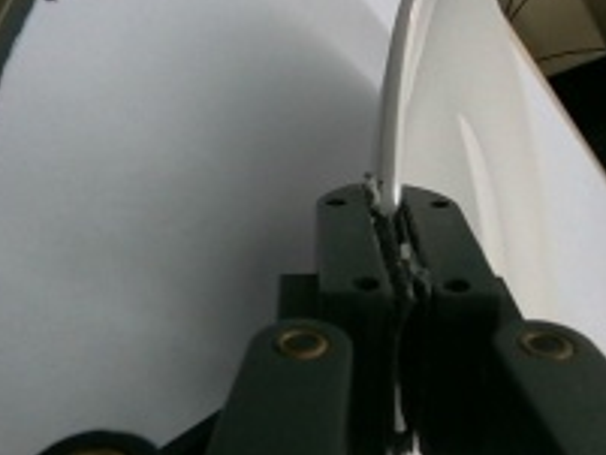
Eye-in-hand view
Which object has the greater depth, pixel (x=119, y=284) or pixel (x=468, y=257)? Pixel (x=119, y=284)
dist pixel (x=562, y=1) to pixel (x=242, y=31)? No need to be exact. 1655 millimetres
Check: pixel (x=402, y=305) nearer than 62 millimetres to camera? No
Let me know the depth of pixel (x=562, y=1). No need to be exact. 1594 millimetres
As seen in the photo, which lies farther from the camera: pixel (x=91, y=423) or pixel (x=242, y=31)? Pixel (x=242, y=31)
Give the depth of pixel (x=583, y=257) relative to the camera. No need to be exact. 416 millimetres
